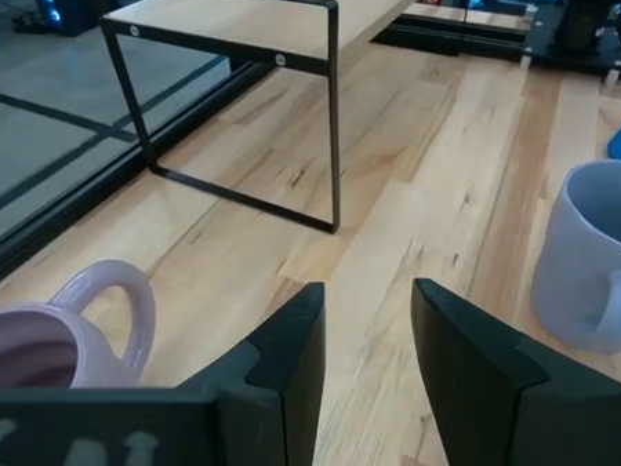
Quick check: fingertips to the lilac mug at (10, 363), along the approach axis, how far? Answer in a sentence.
I'd say 2.7 in.

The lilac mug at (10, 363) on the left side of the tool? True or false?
True

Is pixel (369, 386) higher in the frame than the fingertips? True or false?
False.

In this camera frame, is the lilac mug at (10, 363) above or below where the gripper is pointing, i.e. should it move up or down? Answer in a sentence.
The answer is down.

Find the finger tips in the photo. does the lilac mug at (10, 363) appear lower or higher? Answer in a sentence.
In the photo, the lilac mug at (10, 363) appears lower than the finger tips.

